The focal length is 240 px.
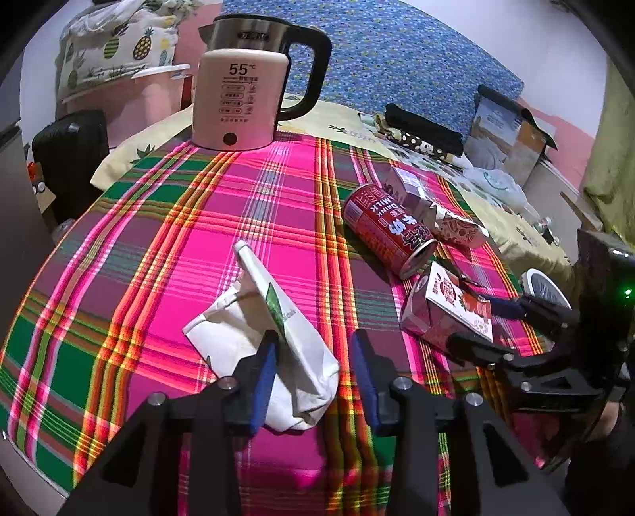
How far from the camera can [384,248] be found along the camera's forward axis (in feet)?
0.65

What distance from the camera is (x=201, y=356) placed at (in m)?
0.13

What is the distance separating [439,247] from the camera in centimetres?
27.1

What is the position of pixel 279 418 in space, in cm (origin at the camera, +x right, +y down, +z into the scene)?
(-1.7, 7.2, 10.5)

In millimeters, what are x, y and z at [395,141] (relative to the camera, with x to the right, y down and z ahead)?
(367, -602, 952)

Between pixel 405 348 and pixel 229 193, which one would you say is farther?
pixel 229 193

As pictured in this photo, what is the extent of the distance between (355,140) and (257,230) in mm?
735

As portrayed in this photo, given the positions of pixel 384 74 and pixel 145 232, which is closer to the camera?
pixel 145 232

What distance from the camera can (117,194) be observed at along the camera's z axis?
19.4 cm

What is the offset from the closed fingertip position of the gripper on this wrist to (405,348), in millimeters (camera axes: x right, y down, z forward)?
(67, 20, 35)

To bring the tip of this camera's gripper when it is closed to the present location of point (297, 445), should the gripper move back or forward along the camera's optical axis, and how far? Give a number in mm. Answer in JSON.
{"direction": "back", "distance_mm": 25}

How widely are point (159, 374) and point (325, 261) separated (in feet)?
0.50

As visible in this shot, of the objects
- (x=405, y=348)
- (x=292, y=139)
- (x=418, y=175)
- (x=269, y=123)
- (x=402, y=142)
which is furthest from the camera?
(x=402, y=142)

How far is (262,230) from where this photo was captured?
0.21m

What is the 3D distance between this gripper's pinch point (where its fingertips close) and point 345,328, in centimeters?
4.2

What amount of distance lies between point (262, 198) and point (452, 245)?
0.24 m

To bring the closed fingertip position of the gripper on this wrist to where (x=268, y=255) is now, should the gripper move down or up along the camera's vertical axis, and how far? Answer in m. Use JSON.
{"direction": "up", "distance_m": 0.049}

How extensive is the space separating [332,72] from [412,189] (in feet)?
4.12

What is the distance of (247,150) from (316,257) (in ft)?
0.76

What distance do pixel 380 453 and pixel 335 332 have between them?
0.09 m

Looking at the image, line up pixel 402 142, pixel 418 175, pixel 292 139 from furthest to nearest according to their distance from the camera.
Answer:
1. pixel 402 142
2. pixel 418 175
3. pixel 292 139

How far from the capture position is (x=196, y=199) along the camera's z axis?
21.8cm

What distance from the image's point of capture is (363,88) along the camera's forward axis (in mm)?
1065

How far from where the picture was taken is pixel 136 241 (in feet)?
0.54

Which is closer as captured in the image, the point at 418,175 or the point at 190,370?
the point at 190,370

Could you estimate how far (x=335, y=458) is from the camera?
0.10 metres

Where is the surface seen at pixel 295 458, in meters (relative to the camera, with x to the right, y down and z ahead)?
(-0.009, 0.095, 0.100)
